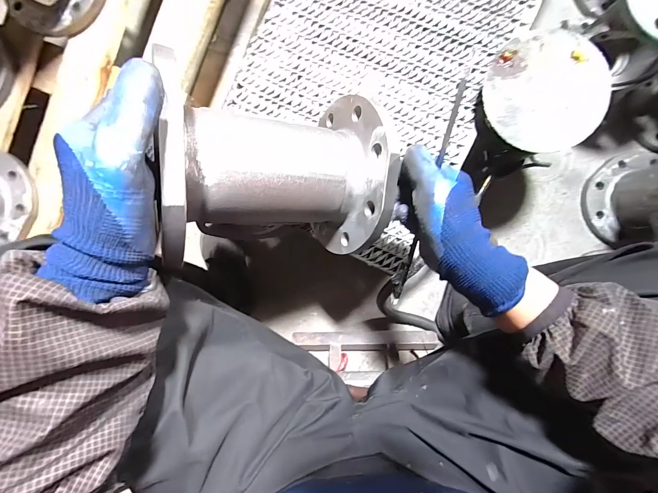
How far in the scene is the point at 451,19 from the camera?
18.18 inches

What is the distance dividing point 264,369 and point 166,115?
10.93 inches

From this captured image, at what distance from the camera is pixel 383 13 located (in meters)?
0.467

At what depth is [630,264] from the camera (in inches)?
10.54

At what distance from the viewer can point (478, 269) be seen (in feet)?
0.799

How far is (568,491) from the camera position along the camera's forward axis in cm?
26.6

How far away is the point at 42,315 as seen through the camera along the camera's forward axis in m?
0.168

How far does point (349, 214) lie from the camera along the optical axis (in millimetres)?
363

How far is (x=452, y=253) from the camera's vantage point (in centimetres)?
25.1

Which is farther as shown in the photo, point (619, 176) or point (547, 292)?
point (619, 176)

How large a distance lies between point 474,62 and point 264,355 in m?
0.526

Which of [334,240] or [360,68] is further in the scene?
[360,68]

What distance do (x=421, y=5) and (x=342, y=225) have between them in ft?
1.241

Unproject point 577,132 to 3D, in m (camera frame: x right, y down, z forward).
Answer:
(0.345, -0.158, 0.413)

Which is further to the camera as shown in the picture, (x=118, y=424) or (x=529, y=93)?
(x=529, y=93)

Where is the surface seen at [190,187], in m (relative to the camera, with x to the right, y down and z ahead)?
(-0.118, -0.050, 0.255)

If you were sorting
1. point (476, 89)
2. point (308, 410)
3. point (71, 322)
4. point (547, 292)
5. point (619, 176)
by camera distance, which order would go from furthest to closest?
point (619, 176)
point (476, 89)
point (308, 410)
point (547, 292)
point (71, 322)

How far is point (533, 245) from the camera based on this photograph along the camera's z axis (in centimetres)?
65.6

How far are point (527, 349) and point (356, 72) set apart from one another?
0.444m

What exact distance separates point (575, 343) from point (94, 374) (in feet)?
1.081

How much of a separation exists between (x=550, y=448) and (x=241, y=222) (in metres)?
0.372

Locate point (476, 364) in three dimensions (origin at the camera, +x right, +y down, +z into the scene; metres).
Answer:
(0.164, 0.131, 0.333)

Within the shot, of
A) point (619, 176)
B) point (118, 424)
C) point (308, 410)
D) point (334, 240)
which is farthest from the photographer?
point (619, 176)
